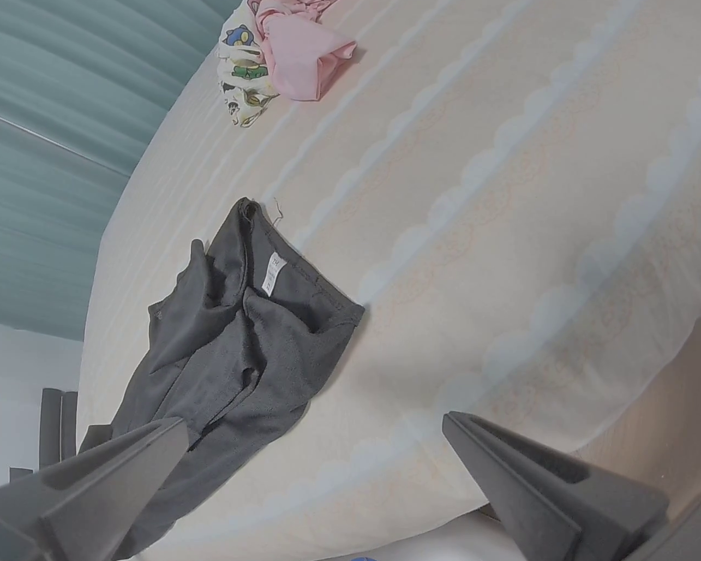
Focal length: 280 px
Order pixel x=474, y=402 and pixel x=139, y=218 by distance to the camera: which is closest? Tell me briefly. Comparing how far pixel x=474, y=402 and pixel x=139, y=218 are from the camera, the nearer is pixel x=474, y=402.
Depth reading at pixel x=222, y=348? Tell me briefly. The camera sees pixel x=222, y=348 at a depth of 20.8cm.
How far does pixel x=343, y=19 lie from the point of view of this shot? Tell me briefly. Pixel x=343, y=19 appears at a camera distance of 29.4cm.
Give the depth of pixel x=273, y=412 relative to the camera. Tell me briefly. From the viewpoint of this photo, pixel x=273, y=412 is 17.3cm away.
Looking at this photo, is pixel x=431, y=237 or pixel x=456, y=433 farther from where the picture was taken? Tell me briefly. Looking at pixel x=431, y=237 and pixel x=456, y=433, the one further back is pixel x=431, y=237.
